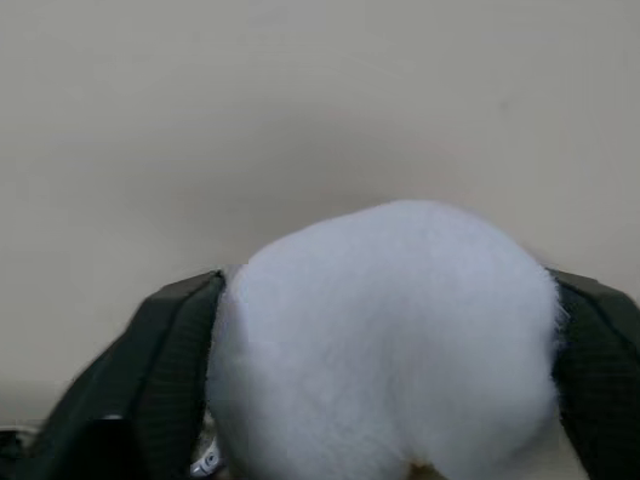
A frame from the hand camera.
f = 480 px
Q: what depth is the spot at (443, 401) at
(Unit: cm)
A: 7.5
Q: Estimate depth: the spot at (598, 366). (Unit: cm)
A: 7.1
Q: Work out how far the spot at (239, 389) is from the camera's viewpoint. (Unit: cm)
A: 8.1
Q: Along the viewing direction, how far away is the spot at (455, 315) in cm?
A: 7.5
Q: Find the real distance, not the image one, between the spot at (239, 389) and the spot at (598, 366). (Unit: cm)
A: 5.7
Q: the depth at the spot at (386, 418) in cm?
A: 7.7
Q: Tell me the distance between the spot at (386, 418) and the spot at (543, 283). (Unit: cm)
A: 3.6
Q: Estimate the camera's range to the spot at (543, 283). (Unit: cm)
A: 8.2
